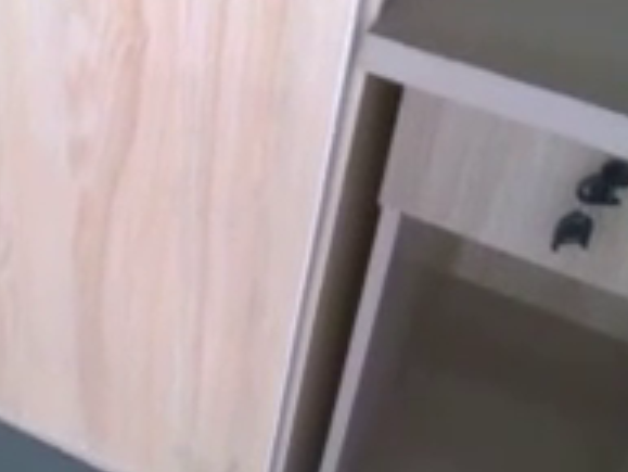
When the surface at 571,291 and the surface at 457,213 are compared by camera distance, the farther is the surface at 571,291.
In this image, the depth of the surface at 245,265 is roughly 79.8 centimeters.
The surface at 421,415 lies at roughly 108.5 centimeters from the camera.
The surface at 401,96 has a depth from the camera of 68.1 centimeters.
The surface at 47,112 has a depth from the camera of 77.4 centimeters.
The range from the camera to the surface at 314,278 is 78.7 centimeters.
